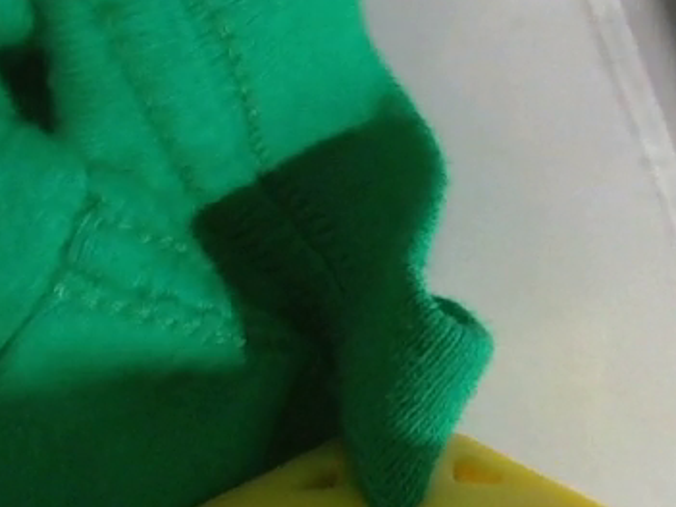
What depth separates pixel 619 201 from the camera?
0.356 feet

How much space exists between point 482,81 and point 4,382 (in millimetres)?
74

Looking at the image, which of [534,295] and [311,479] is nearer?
[311,479]

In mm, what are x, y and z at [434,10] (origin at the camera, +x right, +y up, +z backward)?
(14, 36, -109)

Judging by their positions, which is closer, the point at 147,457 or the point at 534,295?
the point at 147,457

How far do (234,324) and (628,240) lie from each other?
0.06 m

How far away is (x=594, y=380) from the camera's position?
115 millimetres

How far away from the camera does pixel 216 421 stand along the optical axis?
91mm

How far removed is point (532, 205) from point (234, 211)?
0.04 m

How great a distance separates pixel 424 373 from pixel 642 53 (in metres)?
0.06

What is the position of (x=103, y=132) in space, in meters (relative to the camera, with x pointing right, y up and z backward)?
(-0.027, 0.014, -0.087)

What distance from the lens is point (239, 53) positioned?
8.8cm

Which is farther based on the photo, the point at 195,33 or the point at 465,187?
the point at 465,187

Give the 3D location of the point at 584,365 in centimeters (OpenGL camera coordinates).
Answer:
(3.8, -1.7, -11.5)

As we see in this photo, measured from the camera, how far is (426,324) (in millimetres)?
80

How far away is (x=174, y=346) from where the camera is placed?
89 millimetres

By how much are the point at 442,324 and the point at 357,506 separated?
0.02 m

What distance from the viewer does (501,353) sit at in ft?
0.39

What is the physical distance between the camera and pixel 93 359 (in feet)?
0.28

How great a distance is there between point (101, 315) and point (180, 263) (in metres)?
0.01

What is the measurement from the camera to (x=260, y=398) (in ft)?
0.30
